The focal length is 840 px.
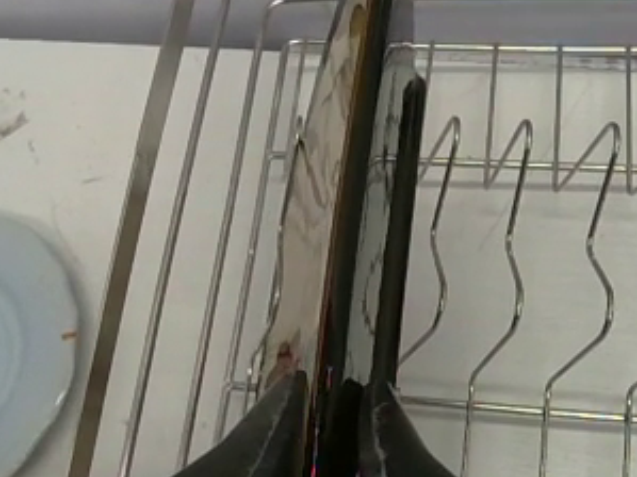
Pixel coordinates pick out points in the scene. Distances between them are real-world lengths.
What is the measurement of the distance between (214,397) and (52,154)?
16.6 cm

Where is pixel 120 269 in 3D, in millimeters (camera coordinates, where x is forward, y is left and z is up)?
(294, 68, -11)

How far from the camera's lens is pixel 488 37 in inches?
16.43

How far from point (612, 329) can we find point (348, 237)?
24.0 cm

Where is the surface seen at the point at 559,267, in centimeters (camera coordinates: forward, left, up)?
(36.5, -10.7, -1.3)

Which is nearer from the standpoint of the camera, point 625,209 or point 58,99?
point 625,209

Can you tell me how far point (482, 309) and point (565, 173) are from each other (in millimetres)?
76

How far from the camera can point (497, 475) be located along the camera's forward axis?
33.7 centimetres

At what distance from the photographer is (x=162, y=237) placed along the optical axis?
41.7 centimetres

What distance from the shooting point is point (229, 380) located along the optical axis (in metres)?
0.38

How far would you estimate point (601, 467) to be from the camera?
0.33 meters

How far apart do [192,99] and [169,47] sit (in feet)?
0.39

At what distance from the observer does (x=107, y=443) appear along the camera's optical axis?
0.38 meters

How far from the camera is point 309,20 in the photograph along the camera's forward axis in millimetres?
431

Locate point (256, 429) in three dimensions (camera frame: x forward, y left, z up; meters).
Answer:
(0.115, 0.008, -0.027)

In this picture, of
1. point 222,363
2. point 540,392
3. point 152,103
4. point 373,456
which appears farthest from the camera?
point 222,363

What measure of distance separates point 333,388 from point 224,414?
249 millimetres

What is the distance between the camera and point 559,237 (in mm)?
371

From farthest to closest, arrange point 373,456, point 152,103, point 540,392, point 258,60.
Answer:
1. point 258,60
2. point 540,392
3. point 152,103
4. point 373,456

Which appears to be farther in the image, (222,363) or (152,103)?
(222,363)

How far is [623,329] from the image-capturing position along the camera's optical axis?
1.142ft

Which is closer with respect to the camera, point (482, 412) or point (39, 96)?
point (482, 412)

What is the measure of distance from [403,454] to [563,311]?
0.27m
